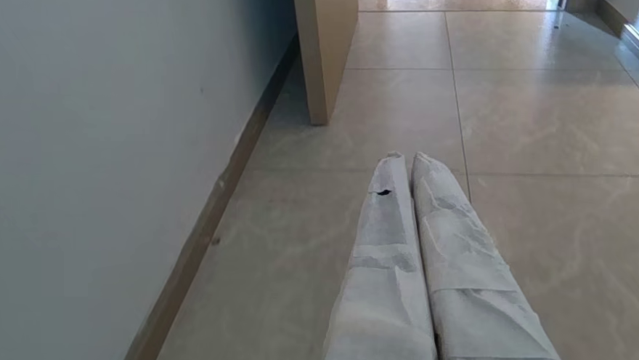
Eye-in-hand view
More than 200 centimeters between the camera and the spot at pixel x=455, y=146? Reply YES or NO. NO
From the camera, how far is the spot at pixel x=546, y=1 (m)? ~2.167 meters
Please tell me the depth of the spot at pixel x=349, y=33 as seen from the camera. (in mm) ~1888 millimeters
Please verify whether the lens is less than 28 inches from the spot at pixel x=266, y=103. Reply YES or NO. NO
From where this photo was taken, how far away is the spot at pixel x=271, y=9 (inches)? ~62.1 inches
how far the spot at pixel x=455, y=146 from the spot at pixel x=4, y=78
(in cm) ~103.7 centimeters
